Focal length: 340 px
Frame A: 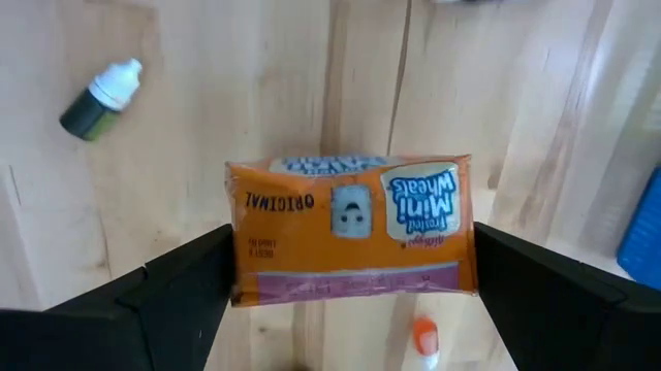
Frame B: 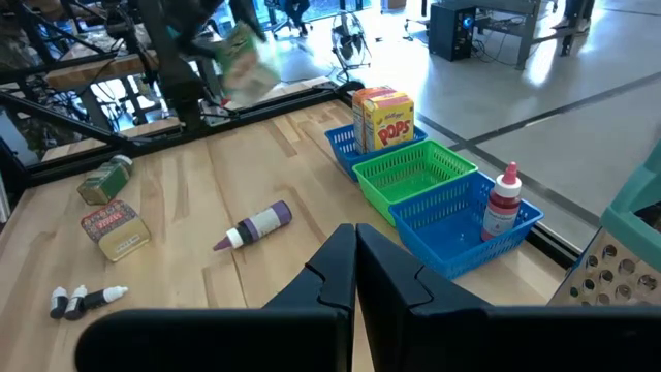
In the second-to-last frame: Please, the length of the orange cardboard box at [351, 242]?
~6.6 centimeters.

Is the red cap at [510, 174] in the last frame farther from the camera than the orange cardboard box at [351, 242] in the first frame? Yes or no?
Yes.

